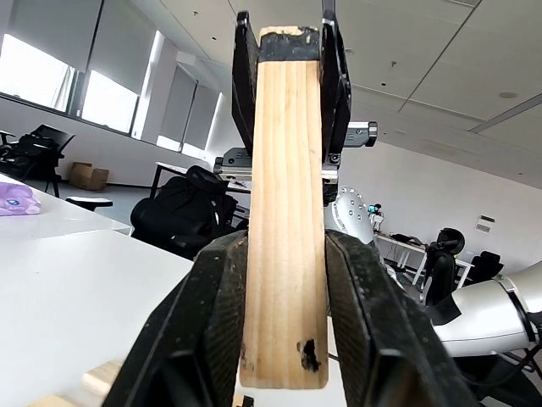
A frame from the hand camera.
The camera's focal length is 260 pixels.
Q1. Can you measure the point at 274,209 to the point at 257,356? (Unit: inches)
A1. 1.9 in

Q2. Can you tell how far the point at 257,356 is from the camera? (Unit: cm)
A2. 7.9 cm

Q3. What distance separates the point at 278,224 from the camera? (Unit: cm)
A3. 9.3 cm

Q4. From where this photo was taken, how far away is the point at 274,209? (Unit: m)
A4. 0.096 m

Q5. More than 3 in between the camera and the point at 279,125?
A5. yes

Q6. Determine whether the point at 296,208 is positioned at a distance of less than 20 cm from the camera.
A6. yes

